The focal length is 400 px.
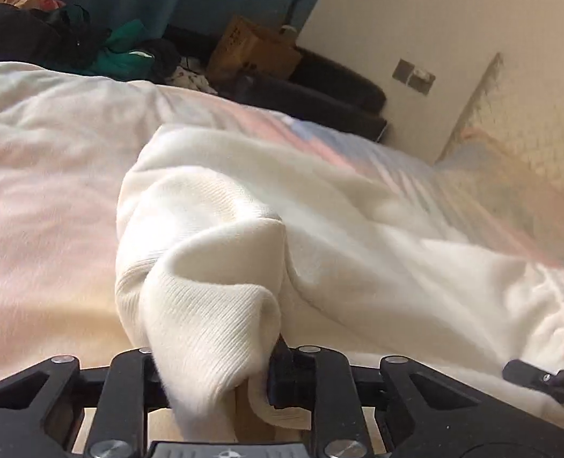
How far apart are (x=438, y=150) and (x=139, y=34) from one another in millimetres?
1031

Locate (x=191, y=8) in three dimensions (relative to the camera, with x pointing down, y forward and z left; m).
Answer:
(-0.837, 1.323, 0.317)

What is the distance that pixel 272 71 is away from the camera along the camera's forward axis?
1392 mm

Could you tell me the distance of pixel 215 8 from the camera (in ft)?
4.538

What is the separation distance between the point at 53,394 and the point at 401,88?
154.5 cm

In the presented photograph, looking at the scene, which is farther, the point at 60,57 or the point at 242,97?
the point at 242,97

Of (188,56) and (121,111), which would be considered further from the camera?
(188,56)

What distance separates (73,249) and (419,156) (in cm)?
138.2

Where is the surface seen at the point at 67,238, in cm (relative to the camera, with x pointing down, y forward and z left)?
(0.4, 15.8, 9.3)

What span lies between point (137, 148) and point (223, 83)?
3.543 ft

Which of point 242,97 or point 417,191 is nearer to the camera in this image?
point 417,191

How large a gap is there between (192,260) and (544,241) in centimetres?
85.5

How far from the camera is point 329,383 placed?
8.7cm

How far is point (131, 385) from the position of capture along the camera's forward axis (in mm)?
81

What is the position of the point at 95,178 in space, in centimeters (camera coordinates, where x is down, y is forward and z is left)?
(-2.9, 20.4, 10.3)

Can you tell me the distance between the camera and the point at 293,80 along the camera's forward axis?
5.084ft

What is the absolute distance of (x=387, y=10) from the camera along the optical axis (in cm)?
142.2

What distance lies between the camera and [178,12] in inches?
51.17

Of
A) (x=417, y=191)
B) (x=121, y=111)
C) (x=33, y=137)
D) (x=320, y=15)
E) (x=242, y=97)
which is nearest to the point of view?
(x=33, y=137)

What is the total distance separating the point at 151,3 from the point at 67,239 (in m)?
1.375

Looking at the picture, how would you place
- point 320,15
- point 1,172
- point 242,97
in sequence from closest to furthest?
1. point 1,172
2. point 242,97
3. point 320,15

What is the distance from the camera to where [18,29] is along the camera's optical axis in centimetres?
59.0

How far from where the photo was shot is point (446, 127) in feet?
4.255
